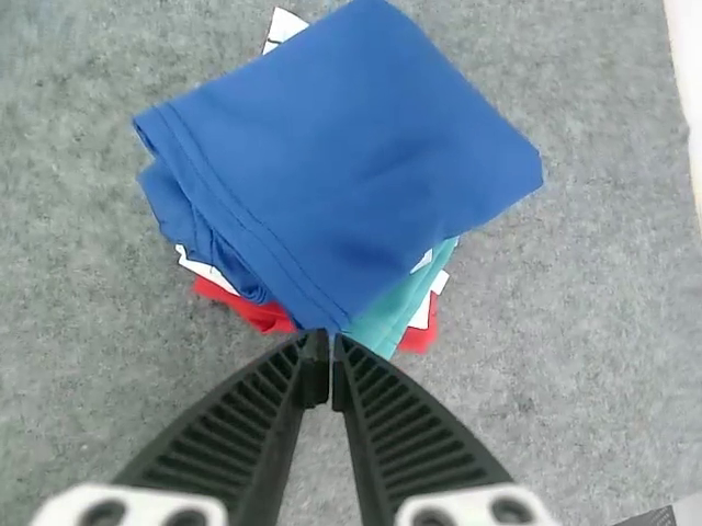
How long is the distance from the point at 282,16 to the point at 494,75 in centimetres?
16.1

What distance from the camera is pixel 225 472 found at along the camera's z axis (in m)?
0.08

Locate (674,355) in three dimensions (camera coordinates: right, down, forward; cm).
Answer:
(25.2, 7.4, 40.0)

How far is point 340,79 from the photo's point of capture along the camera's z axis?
0.26 metres

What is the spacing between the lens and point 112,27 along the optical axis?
28.9 cm

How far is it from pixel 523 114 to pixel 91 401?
1.128ft

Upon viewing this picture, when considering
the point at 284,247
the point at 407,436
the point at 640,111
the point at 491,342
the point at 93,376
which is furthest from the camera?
the point at 640,111

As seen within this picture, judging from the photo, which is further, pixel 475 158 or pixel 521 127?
pixel 521 127

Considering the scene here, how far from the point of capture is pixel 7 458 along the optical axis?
0.26 m

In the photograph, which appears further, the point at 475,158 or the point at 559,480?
the point at 559,480

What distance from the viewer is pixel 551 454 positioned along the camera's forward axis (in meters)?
0.36

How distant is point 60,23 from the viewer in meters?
0.28

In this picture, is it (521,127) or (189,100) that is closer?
(189,100)

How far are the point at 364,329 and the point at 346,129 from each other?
0.10m

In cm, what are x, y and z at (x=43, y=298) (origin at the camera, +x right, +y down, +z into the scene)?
(-17.3, 1.9, 26.9)

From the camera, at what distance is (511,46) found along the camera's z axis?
374 mm

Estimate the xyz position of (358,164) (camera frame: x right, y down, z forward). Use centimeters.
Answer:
(-0.2, -5.0, 24.9)

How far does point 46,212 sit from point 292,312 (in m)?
0.16

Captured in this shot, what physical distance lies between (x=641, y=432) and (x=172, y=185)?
37.9cm

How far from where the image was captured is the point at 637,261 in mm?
396

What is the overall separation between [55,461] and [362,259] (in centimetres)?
19.9

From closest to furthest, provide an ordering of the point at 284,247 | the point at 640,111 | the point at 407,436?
the point at 407,436, the point at 284,247, the point at 640,111

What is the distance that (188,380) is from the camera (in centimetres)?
28.8
